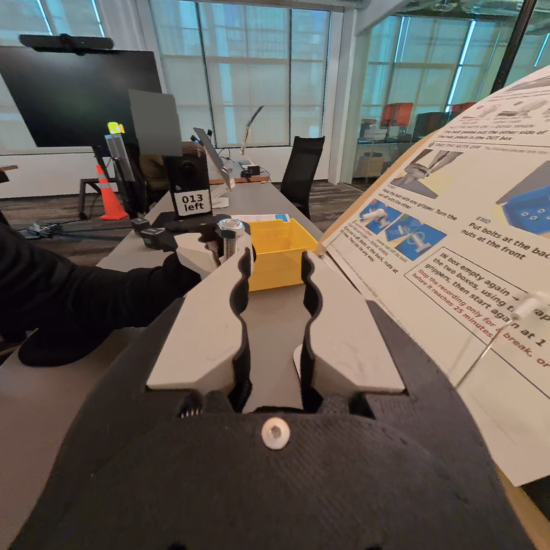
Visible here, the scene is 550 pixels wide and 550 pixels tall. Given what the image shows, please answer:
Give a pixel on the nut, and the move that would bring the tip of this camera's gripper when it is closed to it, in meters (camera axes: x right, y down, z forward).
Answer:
(230,227), offset (-0.030, -0.017, 0.000)

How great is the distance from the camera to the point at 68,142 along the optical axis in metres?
2.985

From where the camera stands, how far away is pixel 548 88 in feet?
0.723

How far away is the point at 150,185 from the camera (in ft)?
6.851

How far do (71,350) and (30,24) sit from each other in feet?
19.256

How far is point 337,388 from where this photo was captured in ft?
0.217

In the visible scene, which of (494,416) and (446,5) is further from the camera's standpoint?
(446,5)

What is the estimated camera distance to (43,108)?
2.780 metres

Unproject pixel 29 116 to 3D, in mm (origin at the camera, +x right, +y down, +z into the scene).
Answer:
(-2966, -1922, 2793)

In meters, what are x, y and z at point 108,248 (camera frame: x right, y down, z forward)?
(-1.807, -0.290, 2.499)

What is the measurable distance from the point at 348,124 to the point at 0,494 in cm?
565.3

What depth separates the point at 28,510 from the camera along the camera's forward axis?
0.750ft

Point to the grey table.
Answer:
(267,327)

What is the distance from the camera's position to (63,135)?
9.645 ft

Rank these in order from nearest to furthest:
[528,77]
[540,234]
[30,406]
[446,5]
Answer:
[540,234] < [528,77] < [30,406] < [446,5]

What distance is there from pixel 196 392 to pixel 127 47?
540.4 centimetres

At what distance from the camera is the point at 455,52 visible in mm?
4255

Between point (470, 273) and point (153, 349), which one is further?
point (470, 273)

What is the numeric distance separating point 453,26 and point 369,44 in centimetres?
154.6

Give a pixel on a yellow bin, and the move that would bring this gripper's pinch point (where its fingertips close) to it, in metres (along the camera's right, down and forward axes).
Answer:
(280, 253), offset (0.010, -0.032, 0.342)
